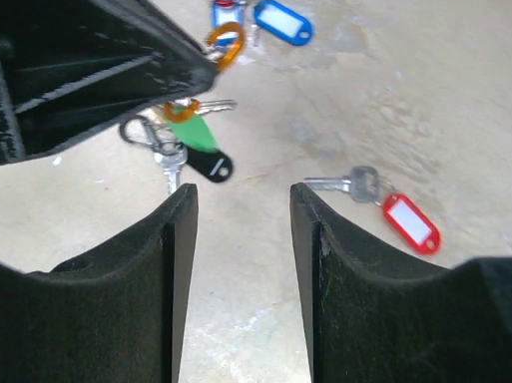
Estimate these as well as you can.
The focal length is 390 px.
How long is the red-tagged key in reality? Roughly is fine.
2 in
Estimate the real-world distance between the black tag at x=211, y=166 and the black clip at x=142, y=134. Roughly is fine.
2 in
Tell me how far into the scene the black tag sits, measured from the camera. Roughly is fine.
11 in
